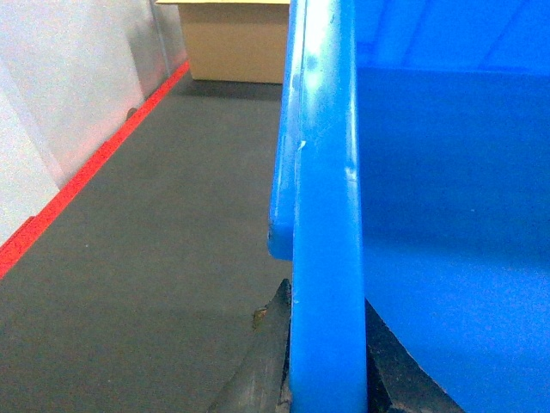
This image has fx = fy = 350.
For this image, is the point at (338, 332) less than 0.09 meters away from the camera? Yes
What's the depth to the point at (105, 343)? Around 0.394 meters
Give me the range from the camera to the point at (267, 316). Around 0.086 meters
